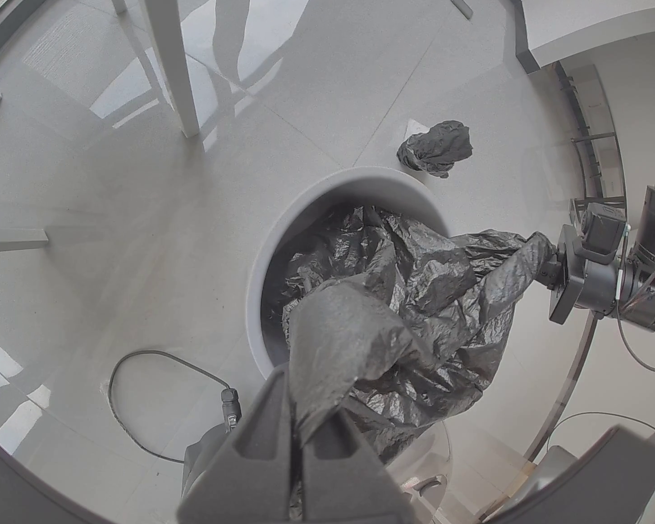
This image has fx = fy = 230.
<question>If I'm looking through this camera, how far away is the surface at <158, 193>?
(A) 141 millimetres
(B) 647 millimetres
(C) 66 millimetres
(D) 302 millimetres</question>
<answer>D</answer>
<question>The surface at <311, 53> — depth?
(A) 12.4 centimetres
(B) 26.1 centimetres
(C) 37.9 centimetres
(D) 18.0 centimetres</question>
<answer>C</answer>
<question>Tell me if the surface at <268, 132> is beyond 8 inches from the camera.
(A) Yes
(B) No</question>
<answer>A</answer>
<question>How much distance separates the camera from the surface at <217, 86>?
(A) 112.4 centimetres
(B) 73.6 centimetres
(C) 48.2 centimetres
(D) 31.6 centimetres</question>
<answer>D</answer>
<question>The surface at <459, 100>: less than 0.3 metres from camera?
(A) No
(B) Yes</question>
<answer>A</answer>
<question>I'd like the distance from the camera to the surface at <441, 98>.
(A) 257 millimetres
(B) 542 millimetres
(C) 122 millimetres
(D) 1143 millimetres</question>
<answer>B</answer>
